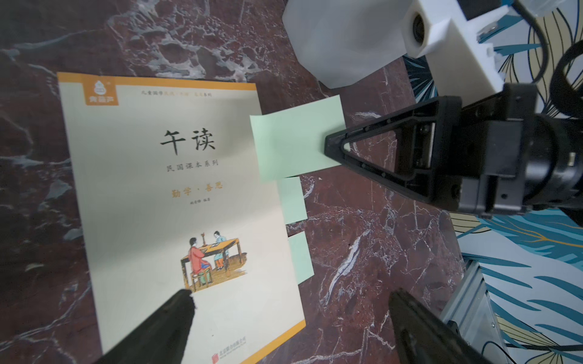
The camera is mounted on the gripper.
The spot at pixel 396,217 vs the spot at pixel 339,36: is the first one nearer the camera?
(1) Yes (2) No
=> (2)
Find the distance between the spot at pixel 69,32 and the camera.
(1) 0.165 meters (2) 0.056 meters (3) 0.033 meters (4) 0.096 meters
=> (1)
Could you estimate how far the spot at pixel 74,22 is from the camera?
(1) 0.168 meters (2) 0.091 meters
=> (1)
